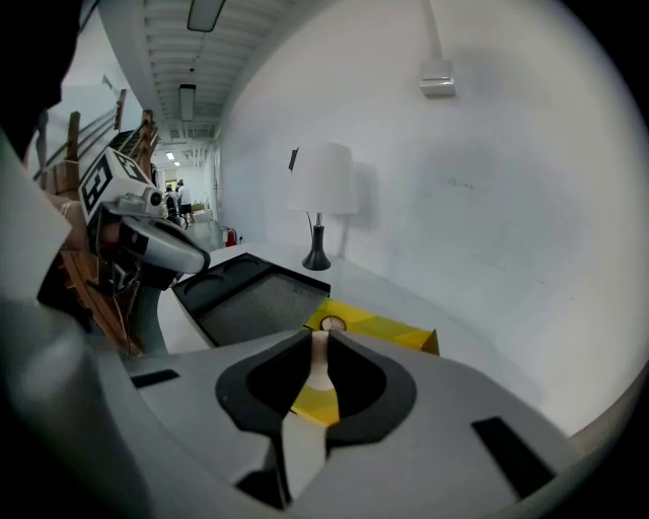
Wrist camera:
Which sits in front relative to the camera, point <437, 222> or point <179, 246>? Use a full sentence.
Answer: Of point <179, 246> and point <437, 222>, the one nearer the lens is point <179, 246>.
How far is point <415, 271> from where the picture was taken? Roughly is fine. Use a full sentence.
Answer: By my estimate, point <415, 271> is 396mm from the camera.
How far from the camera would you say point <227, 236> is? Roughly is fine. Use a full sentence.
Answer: From the viewpoint of this photo, point <227, 236> is 1835mm away.
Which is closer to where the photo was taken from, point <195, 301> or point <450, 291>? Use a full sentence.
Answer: Of point <195, 301> and point <450, 291>, nearest the camera position is point <195, 301>.
